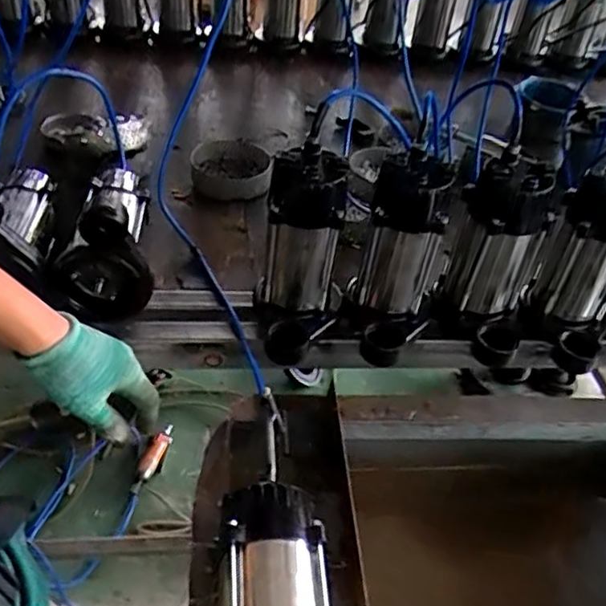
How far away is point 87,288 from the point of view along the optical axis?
81.4cm

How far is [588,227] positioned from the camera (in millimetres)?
785

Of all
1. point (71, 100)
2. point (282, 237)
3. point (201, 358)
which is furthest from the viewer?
point (71, 100)

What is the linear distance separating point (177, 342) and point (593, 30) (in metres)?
1.643

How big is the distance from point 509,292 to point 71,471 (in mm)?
1114

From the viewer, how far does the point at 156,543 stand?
127.1 cm

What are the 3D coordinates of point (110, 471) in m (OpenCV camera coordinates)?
(-0.455, 0.398, 1.526)

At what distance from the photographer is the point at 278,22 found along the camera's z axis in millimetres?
1519

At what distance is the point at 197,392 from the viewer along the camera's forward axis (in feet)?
5.651

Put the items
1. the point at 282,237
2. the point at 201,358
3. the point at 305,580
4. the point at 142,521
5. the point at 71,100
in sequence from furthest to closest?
the point at 142,521 → the point at 71,100 → the point at 201,358 → the point at 282,237 → the point at 305,580

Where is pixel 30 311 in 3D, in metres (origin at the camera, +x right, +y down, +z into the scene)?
(-0.228, 0.007, 0.542)

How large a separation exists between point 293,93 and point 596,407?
34.57 inches

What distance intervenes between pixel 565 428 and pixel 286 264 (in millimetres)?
403

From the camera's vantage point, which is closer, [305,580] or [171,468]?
[305,580]

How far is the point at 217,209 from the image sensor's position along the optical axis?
1050 mm

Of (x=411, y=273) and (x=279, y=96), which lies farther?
(x=279, y=96)

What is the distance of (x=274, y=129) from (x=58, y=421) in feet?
2.885

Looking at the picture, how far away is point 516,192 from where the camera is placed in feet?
2.525

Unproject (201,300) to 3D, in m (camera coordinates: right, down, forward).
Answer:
(-0.139, -0.003, 0.881)

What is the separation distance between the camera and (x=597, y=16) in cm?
176.9

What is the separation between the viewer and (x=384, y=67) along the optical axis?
150.8 centimetres

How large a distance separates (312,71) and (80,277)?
81.5 cm

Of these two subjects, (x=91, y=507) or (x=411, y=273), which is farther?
(x=91, y=507)
